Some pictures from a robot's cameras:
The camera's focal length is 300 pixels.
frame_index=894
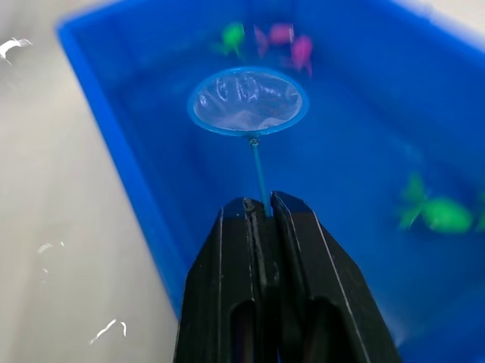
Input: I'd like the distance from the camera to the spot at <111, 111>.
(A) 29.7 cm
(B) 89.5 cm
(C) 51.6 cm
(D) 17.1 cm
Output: D
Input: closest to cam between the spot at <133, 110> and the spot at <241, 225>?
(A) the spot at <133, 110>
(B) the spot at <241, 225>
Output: B
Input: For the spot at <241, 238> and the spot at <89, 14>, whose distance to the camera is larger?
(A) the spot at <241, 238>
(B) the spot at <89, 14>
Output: B
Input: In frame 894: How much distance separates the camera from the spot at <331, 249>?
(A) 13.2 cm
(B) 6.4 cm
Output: B
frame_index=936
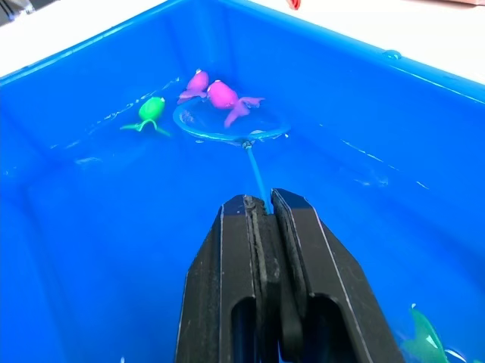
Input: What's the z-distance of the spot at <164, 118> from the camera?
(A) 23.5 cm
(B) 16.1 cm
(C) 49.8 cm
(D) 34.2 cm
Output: A
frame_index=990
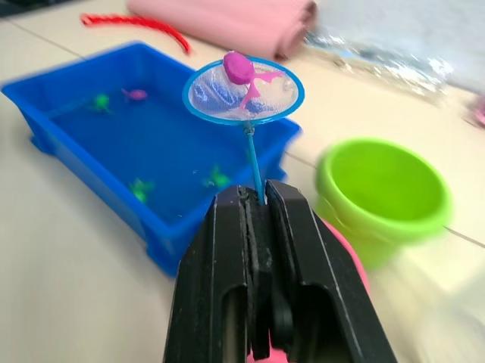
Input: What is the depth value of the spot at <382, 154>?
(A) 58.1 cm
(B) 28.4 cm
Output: B
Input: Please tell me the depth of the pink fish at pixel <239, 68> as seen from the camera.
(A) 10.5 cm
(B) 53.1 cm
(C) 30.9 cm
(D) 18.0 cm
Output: D
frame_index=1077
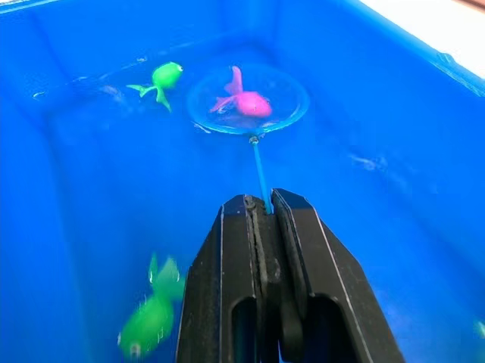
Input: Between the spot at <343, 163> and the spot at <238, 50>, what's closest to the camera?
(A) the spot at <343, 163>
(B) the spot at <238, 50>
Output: A
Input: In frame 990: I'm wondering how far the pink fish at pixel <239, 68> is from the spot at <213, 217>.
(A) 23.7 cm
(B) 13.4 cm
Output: B
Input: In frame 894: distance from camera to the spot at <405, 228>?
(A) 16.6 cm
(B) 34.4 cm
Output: A
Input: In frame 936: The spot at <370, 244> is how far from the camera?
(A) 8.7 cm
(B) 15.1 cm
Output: B
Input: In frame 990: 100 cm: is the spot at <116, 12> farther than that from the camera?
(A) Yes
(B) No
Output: B
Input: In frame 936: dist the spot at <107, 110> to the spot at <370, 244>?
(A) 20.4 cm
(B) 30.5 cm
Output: A
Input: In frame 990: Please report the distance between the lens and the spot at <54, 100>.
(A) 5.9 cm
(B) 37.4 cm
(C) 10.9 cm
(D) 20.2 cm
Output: B
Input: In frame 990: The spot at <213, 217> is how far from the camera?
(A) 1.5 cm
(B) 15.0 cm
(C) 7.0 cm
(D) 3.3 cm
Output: C
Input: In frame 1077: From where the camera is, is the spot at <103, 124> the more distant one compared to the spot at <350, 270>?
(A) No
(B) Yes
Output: B
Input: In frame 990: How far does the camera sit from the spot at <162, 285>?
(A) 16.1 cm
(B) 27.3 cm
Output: B
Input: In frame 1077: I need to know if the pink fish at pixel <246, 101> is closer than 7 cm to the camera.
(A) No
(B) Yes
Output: A
